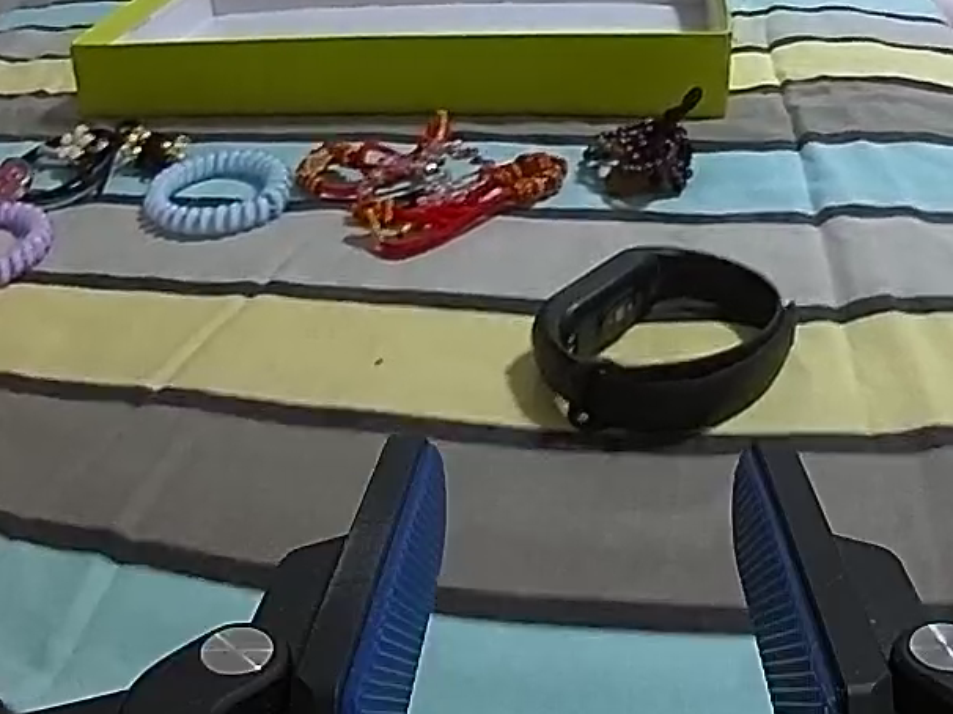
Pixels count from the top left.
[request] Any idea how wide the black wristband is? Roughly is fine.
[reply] 62 mm
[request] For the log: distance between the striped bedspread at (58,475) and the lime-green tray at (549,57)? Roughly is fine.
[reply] 230 mm
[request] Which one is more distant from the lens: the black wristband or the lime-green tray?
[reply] The lime-green tray
